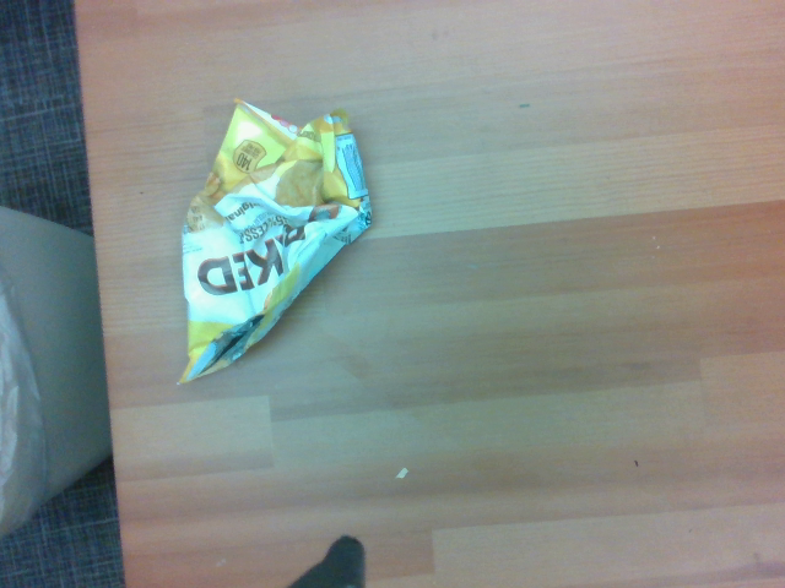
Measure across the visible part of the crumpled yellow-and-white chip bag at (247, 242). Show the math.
Actual size ≈ 9.2 cm
Edges: (183, 241), (347, 244)
Size in pixels = √((347 − 183)² + (244 − 241)²) = 164 px
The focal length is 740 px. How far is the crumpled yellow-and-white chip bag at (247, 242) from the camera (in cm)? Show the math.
Distance = focal length × actual size ÷ size in pixels = 740 × 9.2 ÷ 164 = 41.5 cm
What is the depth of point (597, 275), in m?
0.436
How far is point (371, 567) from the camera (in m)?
0.436
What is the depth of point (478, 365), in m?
0.437
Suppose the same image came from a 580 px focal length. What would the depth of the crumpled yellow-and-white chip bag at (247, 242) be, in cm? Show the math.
Distance = focal length × actual size ÷ size in pixels = 580 × 9.2 ÷ 164 = 32.5 cm
